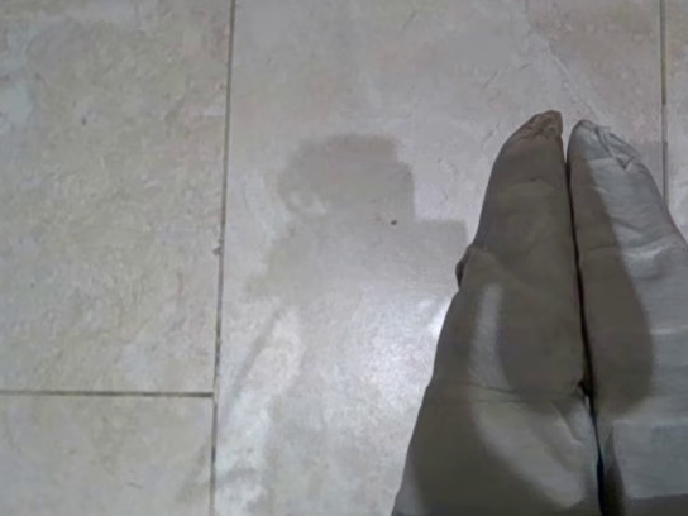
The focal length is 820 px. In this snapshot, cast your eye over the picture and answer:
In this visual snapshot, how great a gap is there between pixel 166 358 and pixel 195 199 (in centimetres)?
12.1

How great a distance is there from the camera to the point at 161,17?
67.0 cm

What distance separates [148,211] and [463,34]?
27.6 centimetres

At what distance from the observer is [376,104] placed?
64.1 centimetres

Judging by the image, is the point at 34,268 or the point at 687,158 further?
the point at 34,268

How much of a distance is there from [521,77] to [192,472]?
15.17 inches

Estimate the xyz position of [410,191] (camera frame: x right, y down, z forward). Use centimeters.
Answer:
(5.1, -5.1, 63.5)

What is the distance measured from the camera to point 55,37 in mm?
682

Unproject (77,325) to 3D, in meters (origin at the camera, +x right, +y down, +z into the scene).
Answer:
(-0.196, 0.049, 0.676)

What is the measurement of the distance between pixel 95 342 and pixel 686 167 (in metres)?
0.465

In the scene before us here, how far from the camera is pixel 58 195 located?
679 millimetres

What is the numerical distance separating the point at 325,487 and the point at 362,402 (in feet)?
0.221

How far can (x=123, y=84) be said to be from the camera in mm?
673

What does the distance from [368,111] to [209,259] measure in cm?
16.4

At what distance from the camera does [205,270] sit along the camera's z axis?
0.660m

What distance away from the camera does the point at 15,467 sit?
68.4 centimetres

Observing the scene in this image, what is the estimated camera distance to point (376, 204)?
0.639 meters

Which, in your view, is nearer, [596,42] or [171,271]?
[596,42]

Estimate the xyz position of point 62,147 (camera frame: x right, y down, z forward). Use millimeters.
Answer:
(-212, -87, 679)

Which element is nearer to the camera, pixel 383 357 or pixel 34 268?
pixel 383 357

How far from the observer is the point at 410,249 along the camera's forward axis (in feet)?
2.080
